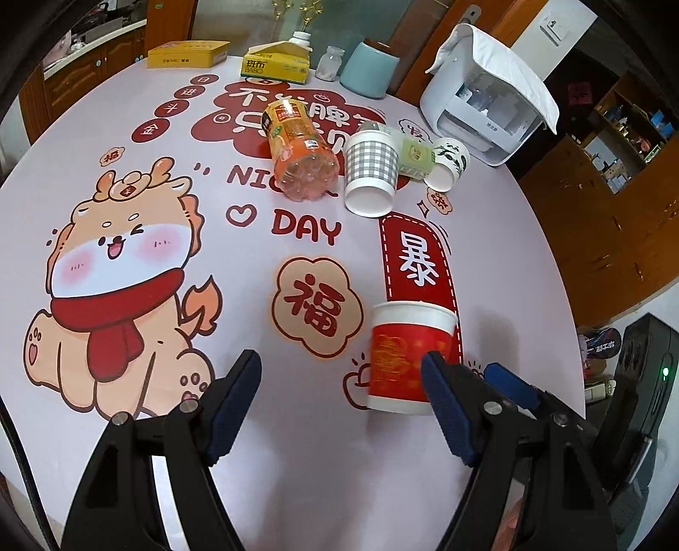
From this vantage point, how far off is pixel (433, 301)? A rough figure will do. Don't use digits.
twenty-seven centimetres

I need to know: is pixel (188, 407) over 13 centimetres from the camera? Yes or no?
no

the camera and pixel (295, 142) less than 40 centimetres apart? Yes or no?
yes

